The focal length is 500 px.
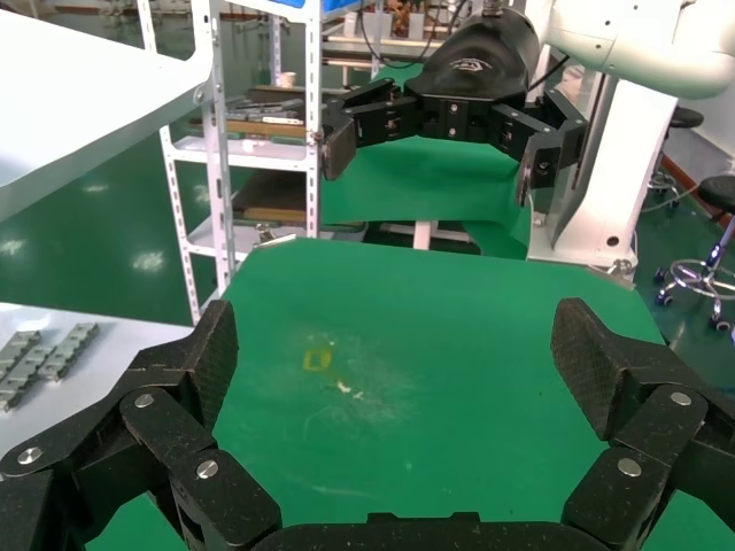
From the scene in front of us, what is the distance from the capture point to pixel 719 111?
2.956m

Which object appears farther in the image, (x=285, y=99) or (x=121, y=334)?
(x=285, y=99)

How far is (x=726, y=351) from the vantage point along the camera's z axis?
77.15 inches

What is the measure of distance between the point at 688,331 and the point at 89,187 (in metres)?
3.035

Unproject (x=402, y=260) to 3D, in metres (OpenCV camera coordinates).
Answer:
(0.054, -0.024, 0.779)

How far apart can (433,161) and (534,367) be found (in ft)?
2.633

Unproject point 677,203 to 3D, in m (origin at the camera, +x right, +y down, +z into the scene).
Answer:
(1.907, -0.442, 3.102)

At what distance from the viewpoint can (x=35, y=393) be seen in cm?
64.7

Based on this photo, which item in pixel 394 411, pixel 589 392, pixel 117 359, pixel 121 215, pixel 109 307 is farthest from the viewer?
pixel 121 215

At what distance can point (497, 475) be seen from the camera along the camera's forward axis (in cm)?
46.6

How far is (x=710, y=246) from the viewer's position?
266.2 cm

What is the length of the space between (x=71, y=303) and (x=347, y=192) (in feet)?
4.183

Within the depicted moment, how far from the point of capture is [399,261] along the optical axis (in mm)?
774

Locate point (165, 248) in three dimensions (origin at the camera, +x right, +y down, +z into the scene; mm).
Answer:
(-930, -124, 2283)

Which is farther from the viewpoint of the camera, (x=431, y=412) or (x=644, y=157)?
(x=644, y=157)

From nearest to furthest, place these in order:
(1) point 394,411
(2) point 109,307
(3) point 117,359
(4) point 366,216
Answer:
(1) point 394,411 < (3) point 117,359 < (4) point 366,216 < (2) point 109,307

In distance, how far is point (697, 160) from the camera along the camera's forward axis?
315.7 centimetres

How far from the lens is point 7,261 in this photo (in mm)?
2117

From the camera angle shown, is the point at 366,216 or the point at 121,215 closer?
the point at 366,216

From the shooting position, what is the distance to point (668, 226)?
283.0 cm

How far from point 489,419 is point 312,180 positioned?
1.003m

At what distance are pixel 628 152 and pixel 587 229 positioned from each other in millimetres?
310

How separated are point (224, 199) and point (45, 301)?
1.652 meters
